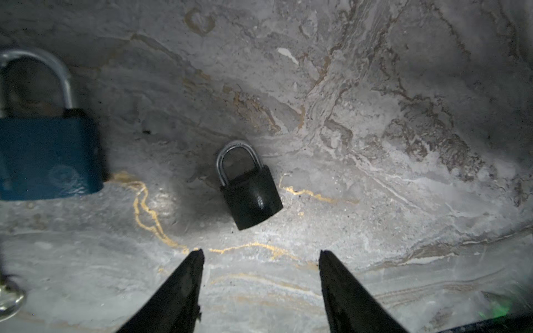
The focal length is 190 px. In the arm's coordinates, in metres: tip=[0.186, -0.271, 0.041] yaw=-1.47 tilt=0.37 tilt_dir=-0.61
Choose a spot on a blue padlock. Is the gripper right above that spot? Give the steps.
Blue padlock: pixel (50, 164)
Spot straight below the gripper: (247, 224)
Gap right in the picture ≈ -0.091 m
Gap up in the picture ≈ 0.048 m
Picture right, in the arm's axes = (cos(yaw), sin(yaw)) = (cos(-1.47), sin(-1.47)) = (0.101, -0.995)
Picture up, in the arm's axes = (-sin(yaw), cos(yaw)) = (0.995, 0.101)
Move = gap right * picture right + gap up * picture up = -0.091 * (0.101, -0.995) + 0.048 * (0.995, 0.101) = (0.039, 0.095) m
Goal = tip + move = (0.186, -0.271) + (0.039, 0.095) = (0.225, -0.176) m
Distance to move = sqrt(0.039^2 + 0.095^2) = 0.103 m
Lined up (within 0.02 m)? 0.103 >= 0.02, so no
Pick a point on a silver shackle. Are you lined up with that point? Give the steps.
Silver shackle: pixel (237, 143)
Spot straight below the gripper: (247, 224)
Gap right in the picture ≈ -0.006 m
Gap up in the picture ≈ 0.053 m
Picture right, in the arm's axes = (cos(yaw), sin(yaw)) = (cos(-1.47), sin(-1.47)) = (0.101, -0.995)
Picture up, in the arm's axes = (-sin(yaw), cos(yaw)) = (0.995, 0.101)
Move = gap right * picture right + gap up * picture up = -0.006 * (0.101, -0.995) + 0.053 * (0.995, 0.101) = (0.052, 0.011) m
Goal = tip + move = (0.186, -0.271) + (0.052, 0.011) = (0.238, -0.260) m
Distance to move = sqrt(0.052^2 + 0.011^2) = 0.053 m
Lined up (within 0.02 m)? 0.053 >= 0.02, so no
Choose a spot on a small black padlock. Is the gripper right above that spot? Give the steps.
Small black padlock: pixel (250, 194)
Spot straight below the gripper: (247, 224)
Gap right in the picture ≈ 0.001 m
Gap up in the picture ≈ 0.025 m
Picture right, in the arm's axes = (cos(yaw), sin(yaw)) = (cos(-1.47), sin(-1.47)) = (0.101, -0.995)
Picture up, in the arm's axes = (-sin(yaw), cos(yaw)) = (0.995, 0.101)
Move = gap right * picture right + gap up * picture up = 0.001 * (0.101, -0.995) + 0.025 * (0.995, 0.101) = (0.025, 0.002) m
Goal = tip + move = (0.186, -0.271) + (0.025, 0.002) = (0.211, -0.269) m
Distance to move = sqrt(0.025^2 + 0.002^2) = 0.025 m
Lined up (within 0.02 m)? 0.025 >= 0.02, so no
